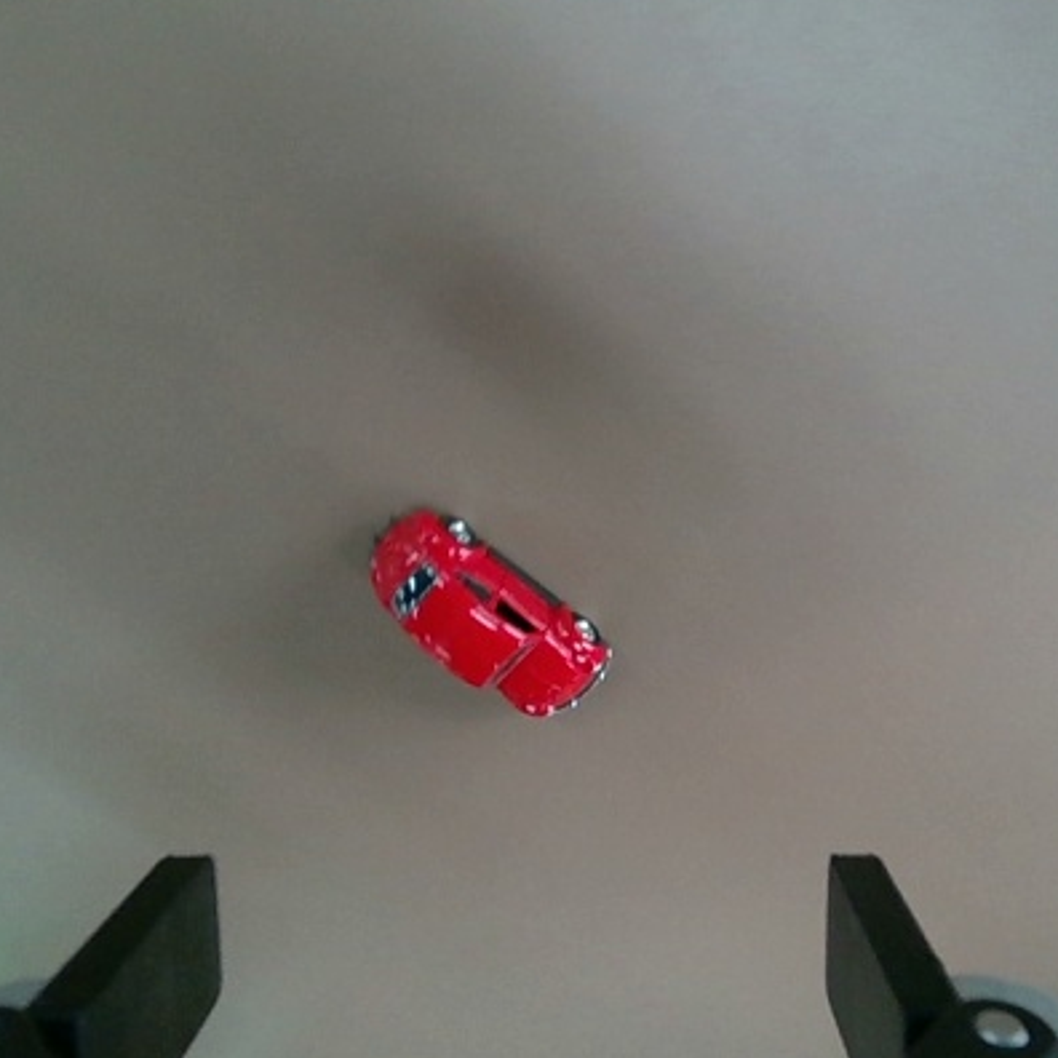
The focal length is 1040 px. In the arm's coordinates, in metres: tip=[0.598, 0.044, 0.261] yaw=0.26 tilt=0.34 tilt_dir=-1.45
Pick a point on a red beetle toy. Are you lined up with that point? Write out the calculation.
Red beetle toy: pixel (471, 607)
Where the gripper would land: (593, 369)
Error right in the picture ≈ -0.048 m
Error up in the picture ≈ -0.087 m
Picture right, in the arm's axes = (cos(yaw), sin(yaw)) = (cos(0.26), sin(0.26)) = (0.966, 0.257)
Picture up, in the arm's axes = (-sin(yaw), cos(yaw)) = (-0.257, 0.966)
Move = error right × picture right + error up × picture up = -0.048 × (0.966, 0.257) + (-0.087) × (-0.257, 0.966) = (-0.024, -0.096) m
Goal = tip + move = (0.598, 0.044) + (-0.024, -0.096) = (0.574, -0.052) m
Length of the move = √((-0.024)² + (-0.096)²) = 0.099 m
Lined up (within 0.02 m)? 0.099 ≥ 0.02, so no
